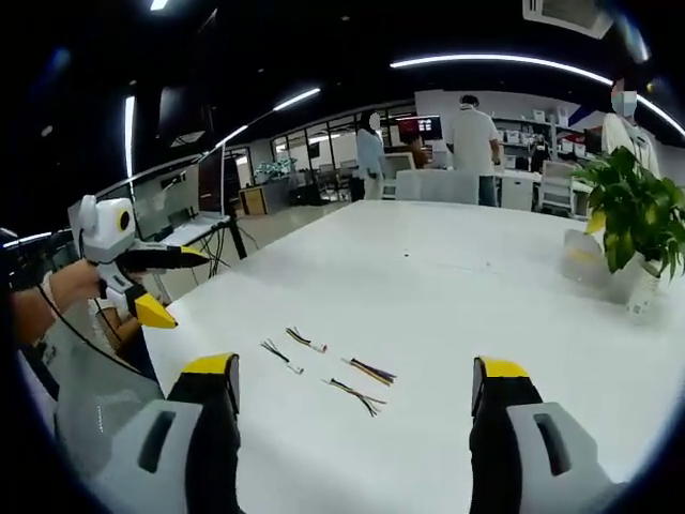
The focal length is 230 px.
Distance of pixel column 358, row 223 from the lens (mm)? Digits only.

862

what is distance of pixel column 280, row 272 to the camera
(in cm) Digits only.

57.7

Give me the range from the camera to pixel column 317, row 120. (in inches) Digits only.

201.4

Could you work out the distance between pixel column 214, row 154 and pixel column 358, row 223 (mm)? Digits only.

596

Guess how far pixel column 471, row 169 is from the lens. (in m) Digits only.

2.226

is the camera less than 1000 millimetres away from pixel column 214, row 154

yes

